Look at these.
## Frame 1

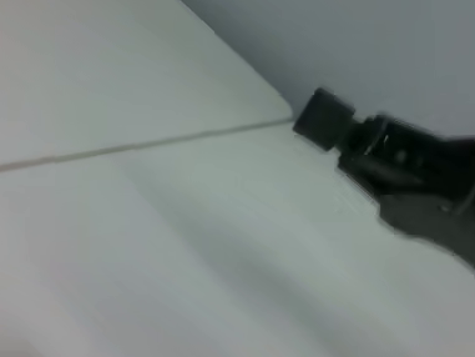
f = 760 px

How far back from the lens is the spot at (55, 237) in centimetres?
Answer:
40.4 cm
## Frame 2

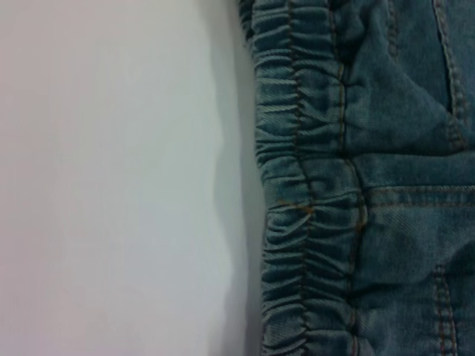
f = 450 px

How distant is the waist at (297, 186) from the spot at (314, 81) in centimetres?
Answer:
4.9 cm
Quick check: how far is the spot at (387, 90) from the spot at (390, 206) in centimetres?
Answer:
5.5 cm
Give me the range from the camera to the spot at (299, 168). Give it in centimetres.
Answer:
20.1 cm
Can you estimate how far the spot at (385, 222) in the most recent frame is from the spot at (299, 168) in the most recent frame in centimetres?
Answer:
4.5 cm
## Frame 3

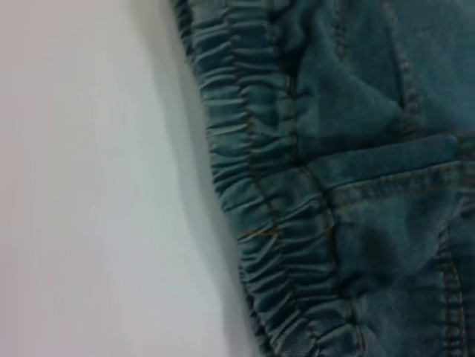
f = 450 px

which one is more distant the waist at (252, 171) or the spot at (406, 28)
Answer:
the spot at (406, 28)
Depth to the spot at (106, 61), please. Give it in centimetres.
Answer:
19.5 cm
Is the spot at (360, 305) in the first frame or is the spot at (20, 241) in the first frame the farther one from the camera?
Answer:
the spot at (360, 305) in the first frame
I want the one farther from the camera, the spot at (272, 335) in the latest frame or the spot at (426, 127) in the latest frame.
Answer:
the spot at (426, 127) in the latest frame
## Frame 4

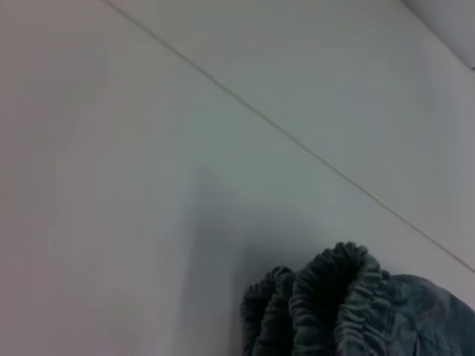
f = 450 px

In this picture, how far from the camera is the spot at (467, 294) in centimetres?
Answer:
41.8 cm
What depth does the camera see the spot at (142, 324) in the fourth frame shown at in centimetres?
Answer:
20.7 cm
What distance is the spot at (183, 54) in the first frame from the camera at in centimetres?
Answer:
69.6 cm
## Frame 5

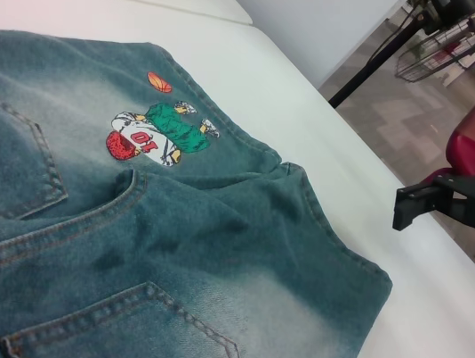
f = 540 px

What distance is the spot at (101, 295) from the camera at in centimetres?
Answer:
29.8 cm
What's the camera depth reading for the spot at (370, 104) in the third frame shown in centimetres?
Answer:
22.4 cm
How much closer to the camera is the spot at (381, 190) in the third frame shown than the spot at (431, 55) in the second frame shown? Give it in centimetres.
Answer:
4.0 cm
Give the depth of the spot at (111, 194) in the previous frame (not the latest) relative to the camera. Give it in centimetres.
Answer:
23.1 cm
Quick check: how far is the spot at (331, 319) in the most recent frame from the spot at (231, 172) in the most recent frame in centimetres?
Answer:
15.6 cm
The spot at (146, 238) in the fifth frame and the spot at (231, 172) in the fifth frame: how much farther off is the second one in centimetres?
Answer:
16.1 cm
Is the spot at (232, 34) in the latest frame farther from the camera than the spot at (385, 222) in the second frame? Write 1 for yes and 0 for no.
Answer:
1
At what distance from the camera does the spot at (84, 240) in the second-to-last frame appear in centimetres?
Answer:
21.0 cm
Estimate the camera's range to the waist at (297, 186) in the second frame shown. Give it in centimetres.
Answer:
19.8 cm
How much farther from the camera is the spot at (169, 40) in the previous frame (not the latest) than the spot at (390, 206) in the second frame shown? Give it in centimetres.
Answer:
12.6 cm
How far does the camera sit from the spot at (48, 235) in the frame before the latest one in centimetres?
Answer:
20.0 cm
